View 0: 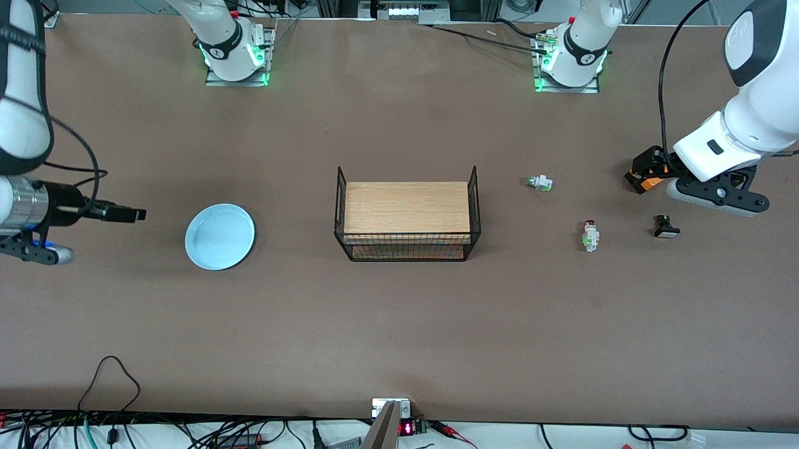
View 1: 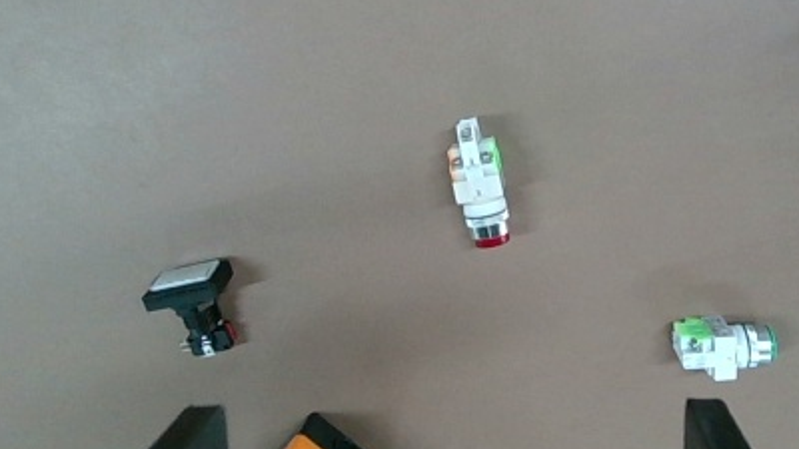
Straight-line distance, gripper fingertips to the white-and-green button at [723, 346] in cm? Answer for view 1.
37.5
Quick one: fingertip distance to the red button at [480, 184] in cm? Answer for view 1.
32.1
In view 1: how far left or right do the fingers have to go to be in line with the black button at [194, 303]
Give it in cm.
19.7 left
